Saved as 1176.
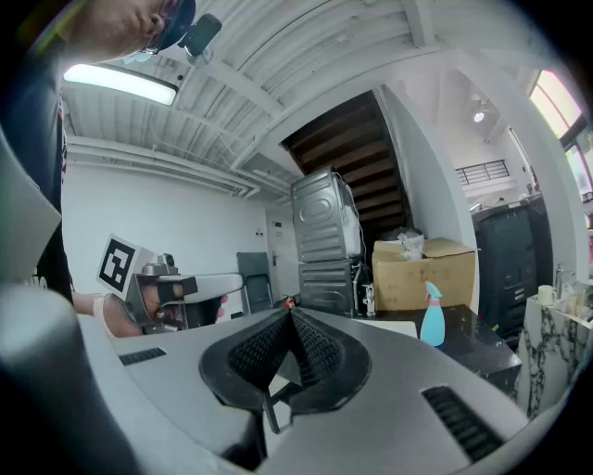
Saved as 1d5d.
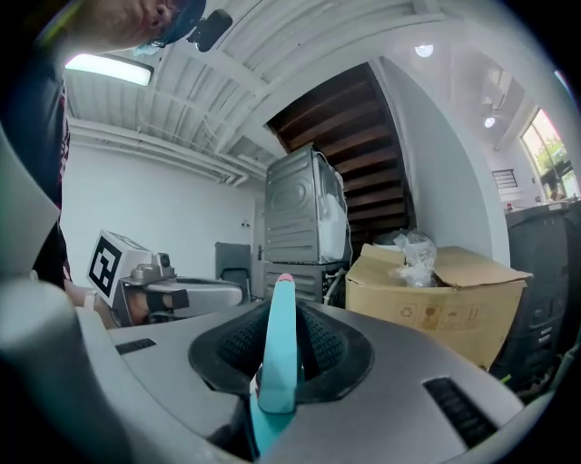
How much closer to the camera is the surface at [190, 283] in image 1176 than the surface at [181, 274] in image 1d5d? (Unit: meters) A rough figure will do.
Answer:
1.5 m.
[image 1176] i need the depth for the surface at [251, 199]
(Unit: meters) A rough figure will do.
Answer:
2.8 m.
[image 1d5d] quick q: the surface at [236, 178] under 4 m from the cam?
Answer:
Yes.
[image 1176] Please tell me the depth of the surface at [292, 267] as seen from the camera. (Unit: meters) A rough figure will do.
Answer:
3.3 m.
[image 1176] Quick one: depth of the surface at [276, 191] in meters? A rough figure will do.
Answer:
2.7 m.
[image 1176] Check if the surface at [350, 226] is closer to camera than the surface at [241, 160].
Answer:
Yes.
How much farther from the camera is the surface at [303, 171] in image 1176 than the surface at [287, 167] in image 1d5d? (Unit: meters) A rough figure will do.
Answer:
0.9 m.
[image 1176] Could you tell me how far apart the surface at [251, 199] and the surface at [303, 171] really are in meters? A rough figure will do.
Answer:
1.4 m.
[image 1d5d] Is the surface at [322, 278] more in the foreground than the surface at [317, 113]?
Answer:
Yes.
